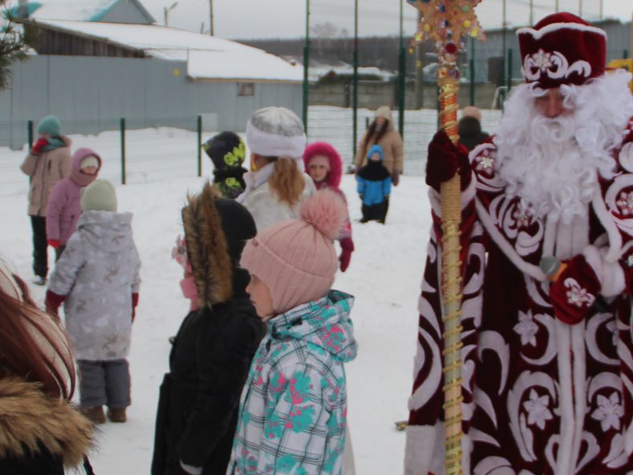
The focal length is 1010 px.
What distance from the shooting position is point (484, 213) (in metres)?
3.48

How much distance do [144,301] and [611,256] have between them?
20.4 feet

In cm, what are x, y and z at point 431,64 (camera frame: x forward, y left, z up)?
(324, -37, 56)

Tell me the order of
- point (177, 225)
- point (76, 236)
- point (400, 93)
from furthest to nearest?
point (400, 93) > point (177, 225) > point (76, 236)

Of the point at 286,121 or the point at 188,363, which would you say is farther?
the point at 286,121

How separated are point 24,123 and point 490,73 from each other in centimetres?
989

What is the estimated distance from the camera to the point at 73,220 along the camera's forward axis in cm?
847

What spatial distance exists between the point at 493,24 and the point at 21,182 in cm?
861

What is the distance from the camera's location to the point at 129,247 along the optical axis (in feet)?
19.3

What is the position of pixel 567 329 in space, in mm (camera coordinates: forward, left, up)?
(3331, -835, -307)

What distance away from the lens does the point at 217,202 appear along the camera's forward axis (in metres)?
4.07

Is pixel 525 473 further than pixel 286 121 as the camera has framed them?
No

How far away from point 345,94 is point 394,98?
3.47 meters

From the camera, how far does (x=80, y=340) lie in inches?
225

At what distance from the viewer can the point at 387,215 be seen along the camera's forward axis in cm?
1152

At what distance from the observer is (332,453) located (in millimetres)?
2863

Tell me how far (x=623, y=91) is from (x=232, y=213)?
167 cm

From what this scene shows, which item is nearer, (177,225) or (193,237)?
(193,237)

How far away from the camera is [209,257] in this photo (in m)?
3.78

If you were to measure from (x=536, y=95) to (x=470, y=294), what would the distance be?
2.37 ft

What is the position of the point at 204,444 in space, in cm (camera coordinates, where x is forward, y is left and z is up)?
(357, 39, -72)

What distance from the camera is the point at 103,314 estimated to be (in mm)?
5703

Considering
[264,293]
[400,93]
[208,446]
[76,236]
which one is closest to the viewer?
[264,293]
